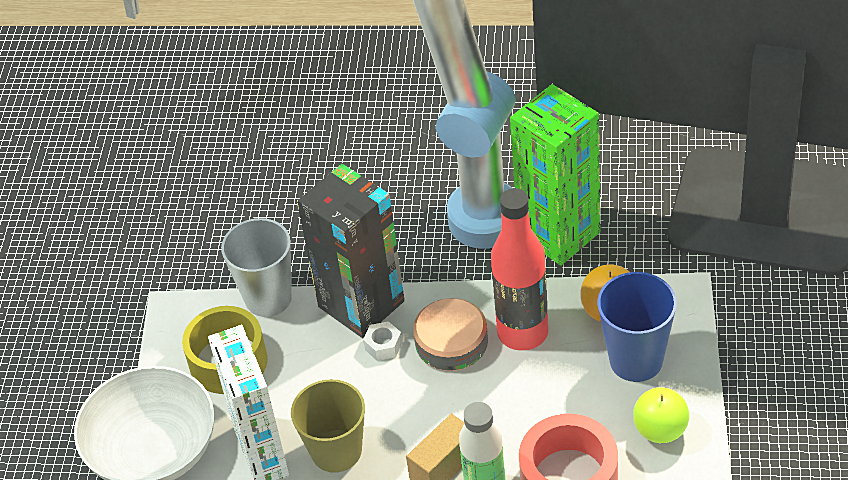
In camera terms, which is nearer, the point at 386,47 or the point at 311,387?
the point at 311,387

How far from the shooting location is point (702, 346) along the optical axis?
208.2 centimetres

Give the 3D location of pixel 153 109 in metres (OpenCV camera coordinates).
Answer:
(-0.359, -0.173, 2.408)

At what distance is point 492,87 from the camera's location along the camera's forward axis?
6.793 ft

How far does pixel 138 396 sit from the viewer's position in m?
2.075

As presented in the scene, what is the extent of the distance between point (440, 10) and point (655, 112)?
0.323 meters

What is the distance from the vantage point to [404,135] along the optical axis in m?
2.340

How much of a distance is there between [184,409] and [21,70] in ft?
2.140

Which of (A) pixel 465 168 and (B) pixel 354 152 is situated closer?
(A) pixel 465 168

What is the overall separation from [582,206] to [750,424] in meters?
0.326

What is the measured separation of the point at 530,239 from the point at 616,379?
0.206 m

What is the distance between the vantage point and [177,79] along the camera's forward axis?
2.442m

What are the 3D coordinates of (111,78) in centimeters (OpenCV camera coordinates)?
(-42.2, -21.8, 245.4)

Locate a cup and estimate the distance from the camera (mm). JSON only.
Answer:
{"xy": [636, 312], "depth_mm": 2062}

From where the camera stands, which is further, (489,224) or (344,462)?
(489,224)

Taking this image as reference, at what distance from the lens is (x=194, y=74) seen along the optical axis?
8.023ft

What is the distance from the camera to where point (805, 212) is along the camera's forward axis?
2.189 m

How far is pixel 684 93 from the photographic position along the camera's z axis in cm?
209.0
